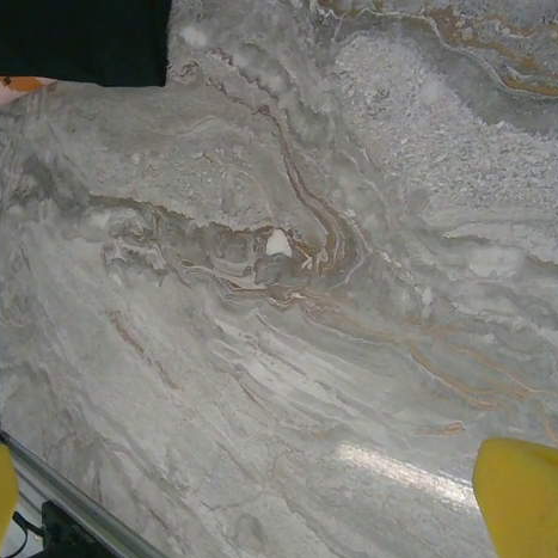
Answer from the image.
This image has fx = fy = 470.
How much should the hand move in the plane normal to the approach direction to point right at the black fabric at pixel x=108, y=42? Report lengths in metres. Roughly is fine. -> left 0.11 m and up 0.09 m
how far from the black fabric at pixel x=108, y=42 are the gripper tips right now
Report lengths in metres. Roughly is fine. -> 0.40 m
